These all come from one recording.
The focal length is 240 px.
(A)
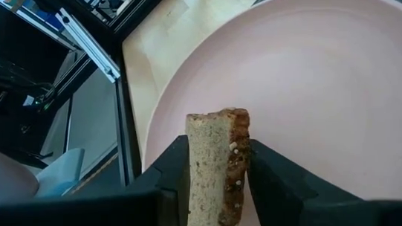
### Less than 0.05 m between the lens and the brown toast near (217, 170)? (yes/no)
no

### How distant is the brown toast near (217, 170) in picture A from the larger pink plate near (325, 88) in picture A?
Just about 0.096 m.

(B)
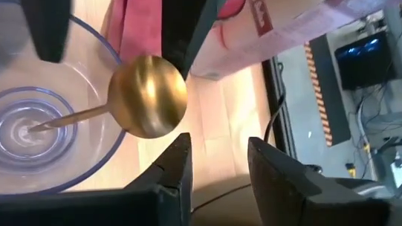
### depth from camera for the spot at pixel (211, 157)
Its depth is about 0.325 m.

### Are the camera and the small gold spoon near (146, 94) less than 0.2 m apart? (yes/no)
yes

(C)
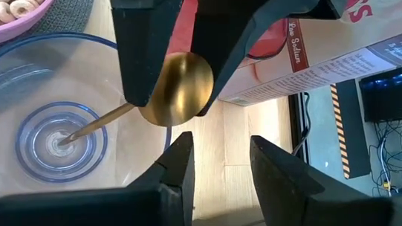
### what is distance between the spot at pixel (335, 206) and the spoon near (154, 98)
The distance is about 0.075 m.

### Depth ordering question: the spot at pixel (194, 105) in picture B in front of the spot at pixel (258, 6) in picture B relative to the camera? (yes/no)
no

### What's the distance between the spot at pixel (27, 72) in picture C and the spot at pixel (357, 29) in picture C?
Roughly 0.287 m.

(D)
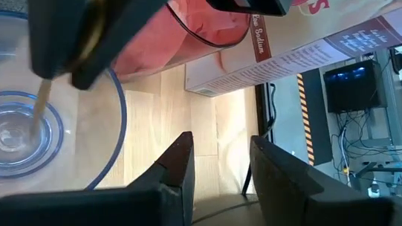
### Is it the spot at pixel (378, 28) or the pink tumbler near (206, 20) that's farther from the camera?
The farther one is the pink tumbler near (206, 20).

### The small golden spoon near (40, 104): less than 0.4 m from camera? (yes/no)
yes

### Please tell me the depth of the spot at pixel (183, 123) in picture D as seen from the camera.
Maybe 0.320 m.

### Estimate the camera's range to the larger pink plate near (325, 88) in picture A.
It's about 0.149 m away.

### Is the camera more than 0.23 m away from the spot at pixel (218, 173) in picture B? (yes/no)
yes

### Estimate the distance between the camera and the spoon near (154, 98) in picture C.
About 0.103 m.

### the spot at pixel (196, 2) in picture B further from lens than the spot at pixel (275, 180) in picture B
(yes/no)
yes

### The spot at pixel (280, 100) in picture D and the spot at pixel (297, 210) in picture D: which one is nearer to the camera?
The spot at pixel (297, 210) in picture D, it seems.

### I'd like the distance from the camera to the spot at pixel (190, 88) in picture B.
Its depth is about 0.329 m.

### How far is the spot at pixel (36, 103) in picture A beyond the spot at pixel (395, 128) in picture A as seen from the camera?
0.373 m more distance.

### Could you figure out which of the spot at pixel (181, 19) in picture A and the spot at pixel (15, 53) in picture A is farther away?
The spot at pixel (15, 53) in picture A sits farther back.

